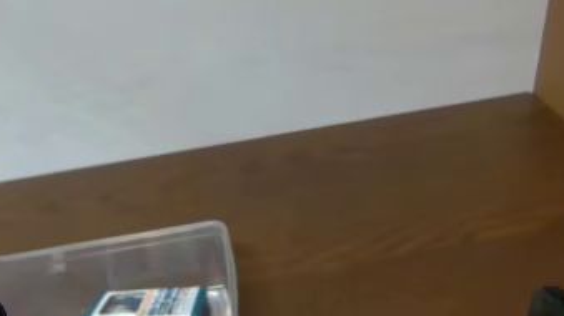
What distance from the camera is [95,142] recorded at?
2.991 ft

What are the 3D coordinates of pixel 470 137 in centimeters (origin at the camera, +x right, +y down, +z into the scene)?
(31.3, -3.6, 91.1)

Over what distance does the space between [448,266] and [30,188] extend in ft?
2.23

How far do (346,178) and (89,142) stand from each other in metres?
0.44

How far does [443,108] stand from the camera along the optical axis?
998 millimetres

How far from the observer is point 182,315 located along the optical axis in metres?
0.60

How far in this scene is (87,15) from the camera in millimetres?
805

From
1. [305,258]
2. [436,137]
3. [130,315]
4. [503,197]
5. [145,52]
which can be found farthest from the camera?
[436,137]

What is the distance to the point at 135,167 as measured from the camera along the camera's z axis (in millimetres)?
930

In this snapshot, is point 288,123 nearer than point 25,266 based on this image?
No

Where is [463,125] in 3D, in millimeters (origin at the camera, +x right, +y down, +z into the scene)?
(312, -57, 942)

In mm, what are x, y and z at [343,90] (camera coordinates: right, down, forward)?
(107, -118, 944)

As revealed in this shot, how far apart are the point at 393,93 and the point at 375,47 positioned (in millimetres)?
99

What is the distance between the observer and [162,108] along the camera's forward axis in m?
0.90

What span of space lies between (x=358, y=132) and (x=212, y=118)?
25.7cm

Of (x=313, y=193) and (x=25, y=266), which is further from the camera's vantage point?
(x=313, y=193)

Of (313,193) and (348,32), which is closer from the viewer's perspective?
(313,193)

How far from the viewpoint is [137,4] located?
809 millimetres

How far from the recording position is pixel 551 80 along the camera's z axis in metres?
0.95

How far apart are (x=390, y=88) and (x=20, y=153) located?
64.9 cm

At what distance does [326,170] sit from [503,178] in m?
0.26

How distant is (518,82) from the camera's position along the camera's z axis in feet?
3.27

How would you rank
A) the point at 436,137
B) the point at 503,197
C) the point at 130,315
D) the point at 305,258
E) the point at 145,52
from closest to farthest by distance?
the point at 130,315, the point at 305,258, the point at 503,197, the point at 145,52, the point at 436,137
